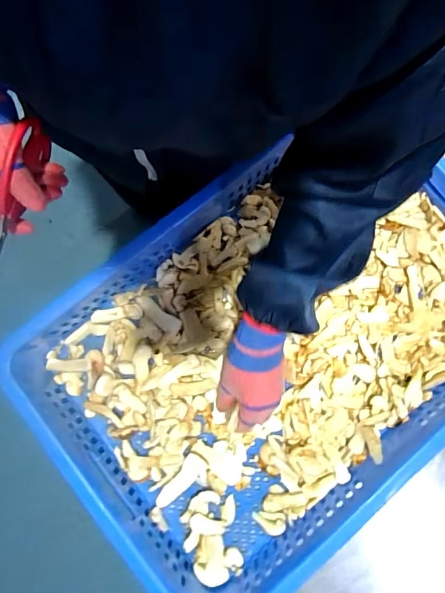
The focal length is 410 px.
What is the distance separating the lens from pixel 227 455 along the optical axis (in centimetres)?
56.1

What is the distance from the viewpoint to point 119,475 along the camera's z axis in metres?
0.565

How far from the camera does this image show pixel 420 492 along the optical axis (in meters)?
0.595

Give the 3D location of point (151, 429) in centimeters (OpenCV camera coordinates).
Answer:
(-8.8, 16.6, 56.3)

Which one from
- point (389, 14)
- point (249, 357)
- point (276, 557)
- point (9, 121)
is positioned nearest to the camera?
point (389, 14)

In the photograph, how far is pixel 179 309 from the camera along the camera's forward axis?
57.3 centimetres

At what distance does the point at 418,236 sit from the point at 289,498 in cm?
39.3

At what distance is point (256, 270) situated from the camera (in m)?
0.408

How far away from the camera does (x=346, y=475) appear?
54.4 centimetres

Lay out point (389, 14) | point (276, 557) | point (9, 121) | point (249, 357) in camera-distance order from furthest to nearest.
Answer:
point (276, 557) → point (249, 357) → point (9, 121) → point (389, 14)

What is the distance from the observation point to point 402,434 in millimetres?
556

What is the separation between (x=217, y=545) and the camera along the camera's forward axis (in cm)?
56.8

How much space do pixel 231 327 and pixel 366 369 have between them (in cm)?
19.4

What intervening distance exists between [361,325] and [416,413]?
13.4 cm

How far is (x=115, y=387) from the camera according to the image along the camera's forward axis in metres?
0.563

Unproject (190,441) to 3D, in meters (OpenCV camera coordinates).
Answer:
(-0.038, 0.185, 0.572)

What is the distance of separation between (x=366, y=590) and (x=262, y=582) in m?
0.173

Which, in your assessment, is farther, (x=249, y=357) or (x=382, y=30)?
(x=249, y=357)

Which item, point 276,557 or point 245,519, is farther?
point 245,519

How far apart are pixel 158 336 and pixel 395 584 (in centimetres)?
45.6

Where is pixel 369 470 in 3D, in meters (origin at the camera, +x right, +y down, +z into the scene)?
(0.184, 0.210, 0.522)

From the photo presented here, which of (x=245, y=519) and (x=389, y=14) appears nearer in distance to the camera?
(x=389, y=14)

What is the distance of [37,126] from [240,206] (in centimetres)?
28.2
